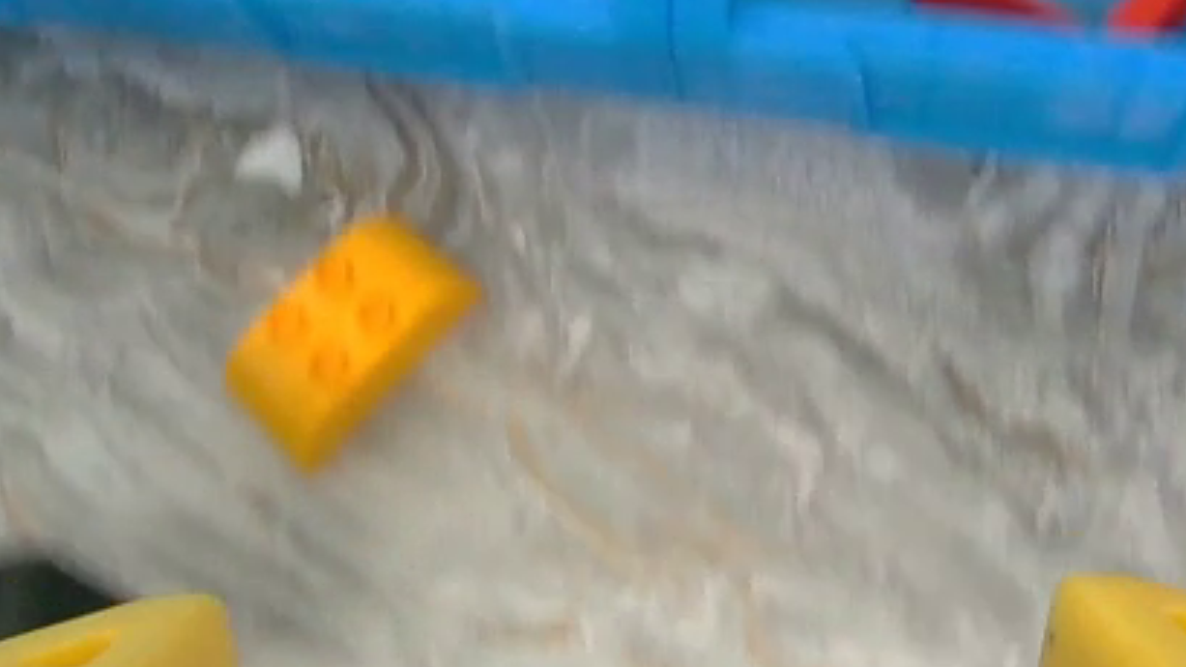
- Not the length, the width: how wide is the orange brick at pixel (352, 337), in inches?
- I'd estimate 1.4 inches.
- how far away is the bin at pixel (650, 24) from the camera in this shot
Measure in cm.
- The bin at pixel (650, 24) sits about 24.8 centimetres away.
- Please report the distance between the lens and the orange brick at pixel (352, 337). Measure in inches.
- The orange brick at pixel (352, 337) sits about 10.6 inches away.
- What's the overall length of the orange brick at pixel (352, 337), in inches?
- It comes to about 2.3 inches.
